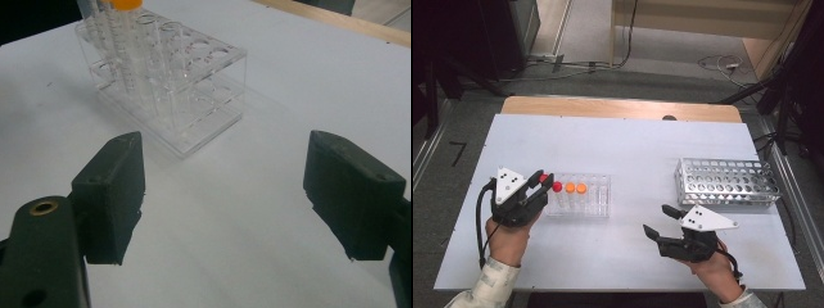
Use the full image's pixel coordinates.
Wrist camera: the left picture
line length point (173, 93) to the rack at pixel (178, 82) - 10mm
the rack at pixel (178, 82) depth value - 204mm
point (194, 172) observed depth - 235mm
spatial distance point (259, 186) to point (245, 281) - 75mm
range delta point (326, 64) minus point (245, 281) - 167mm
